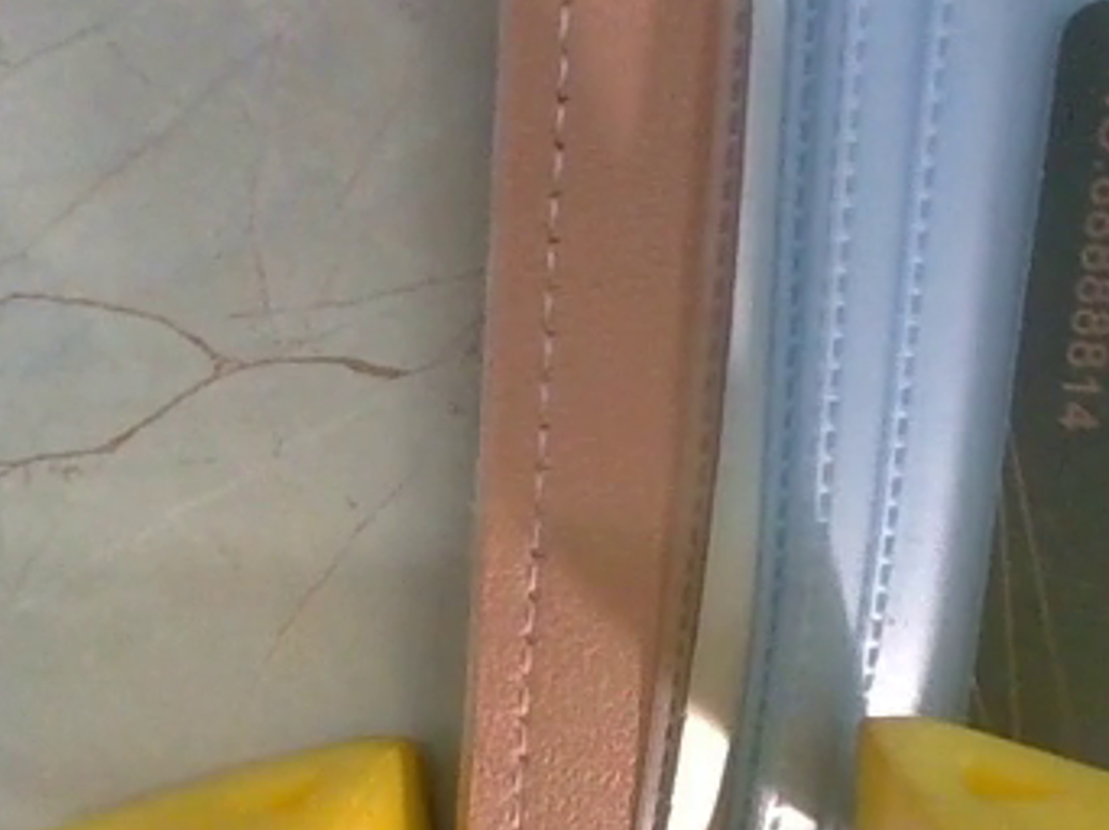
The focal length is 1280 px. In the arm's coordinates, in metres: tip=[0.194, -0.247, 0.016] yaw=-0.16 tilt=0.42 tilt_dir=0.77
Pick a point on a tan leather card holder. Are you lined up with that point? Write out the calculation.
Tan leather card holder: pixel (617, 72)
Where the gripper would land: (627, 787)
Error right in the image ≈ -0.003 m
Error up in the image ≈ 0.051 m
Image right, in the arm's axes = (cos(yaw), sin(yaw)) = (cos(-0.16), sin(-0.16)) = (0.987, -0.159)
Image up, in the arm's axes = (-sin(yaw), cos(yaw)) = (0.159, 0.987)
Move = error right × image right + error up × image up = -0.003 × (0.987, -0.159) + 0.051 × (0.159, 0.987) = (0.005, 0.051) m
New position = tip + move = (0.194, -0.247) + (0.005, 0.051) = (0.199, -0.196) m
Distance to move = √(0.005² + 0.051²) = 0.051 m
Lined up (within 0.02 m)? 0.051 ≥ 0.02, so no
